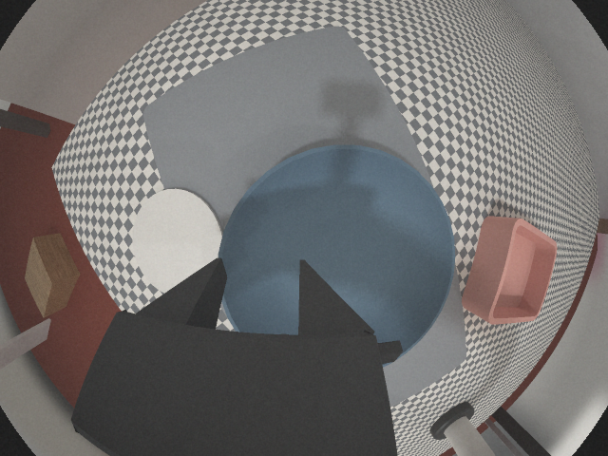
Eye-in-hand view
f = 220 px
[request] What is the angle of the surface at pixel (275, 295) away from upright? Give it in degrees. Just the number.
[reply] 61
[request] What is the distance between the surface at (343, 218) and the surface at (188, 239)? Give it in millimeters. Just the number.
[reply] 131
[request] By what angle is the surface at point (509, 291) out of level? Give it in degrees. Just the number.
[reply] 0
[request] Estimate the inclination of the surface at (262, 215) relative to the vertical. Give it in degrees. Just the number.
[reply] 47
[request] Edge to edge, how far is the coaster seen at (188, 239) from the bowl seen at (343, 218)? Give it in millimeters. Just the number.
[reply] 26
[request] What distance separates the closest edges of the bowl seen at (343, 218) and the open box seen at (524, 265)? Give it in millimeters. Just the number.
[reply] 64
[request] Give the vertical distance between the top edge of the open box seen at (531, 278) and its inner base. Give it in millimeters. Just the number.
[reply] 39
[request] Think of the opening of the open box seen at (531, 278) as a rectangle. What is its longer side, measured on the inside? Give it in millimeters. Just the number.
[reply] 142
